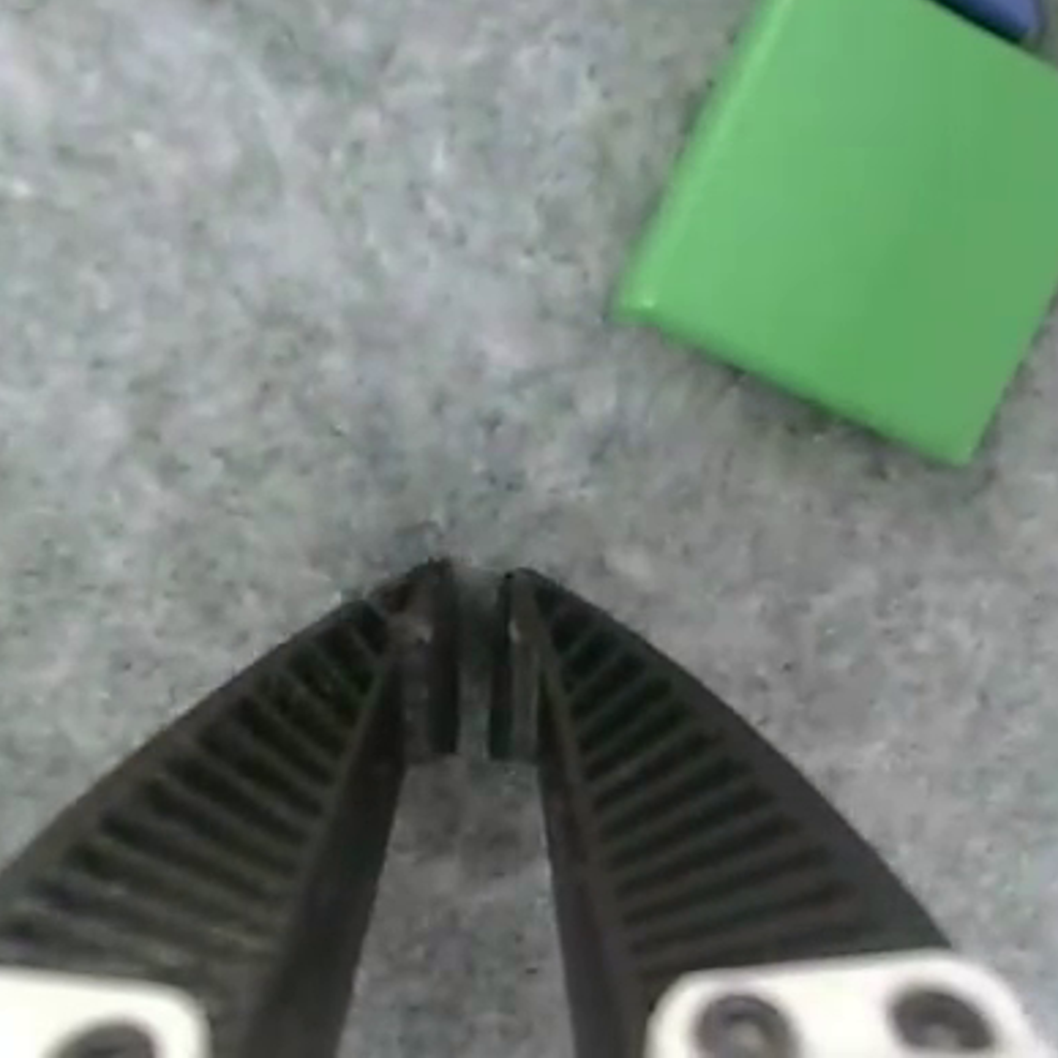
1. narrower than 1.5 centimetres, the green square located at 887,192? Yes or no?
no
